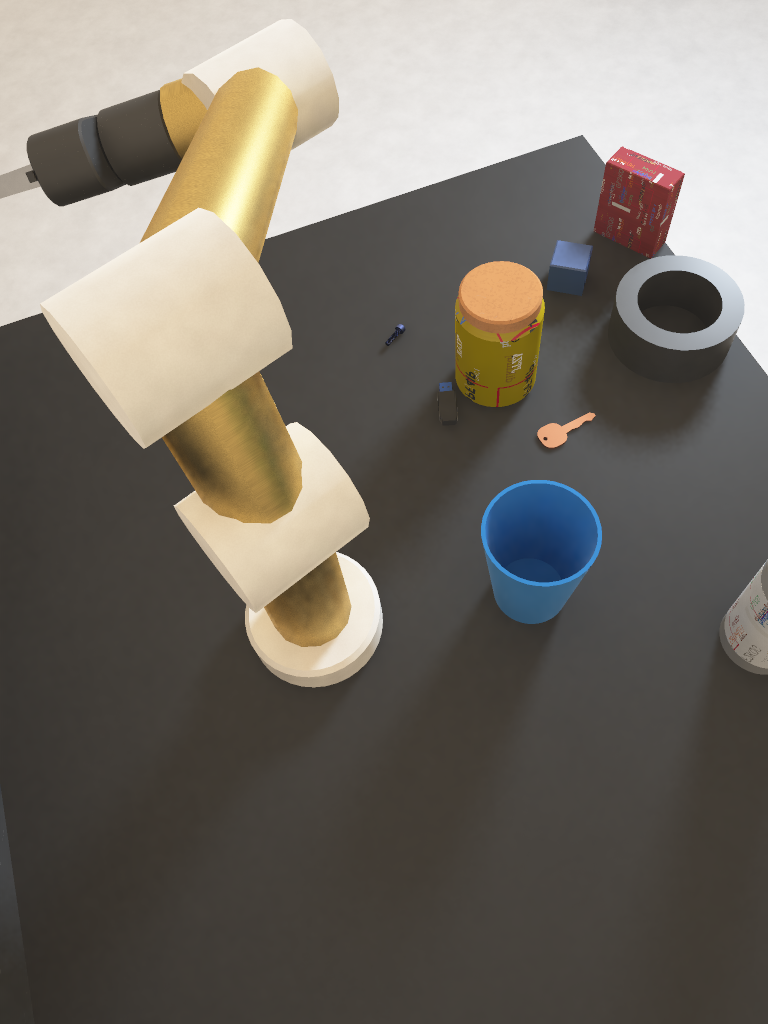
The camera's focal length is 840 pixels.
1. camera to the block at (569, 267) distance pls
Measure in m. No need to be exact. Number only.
0.82
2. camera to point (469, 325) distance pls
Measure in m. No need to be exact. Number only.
0.71
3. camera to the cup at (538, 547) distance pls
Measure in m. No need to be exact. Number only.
0.69
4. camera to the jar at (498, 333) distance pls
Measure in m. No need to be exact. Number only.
0.70
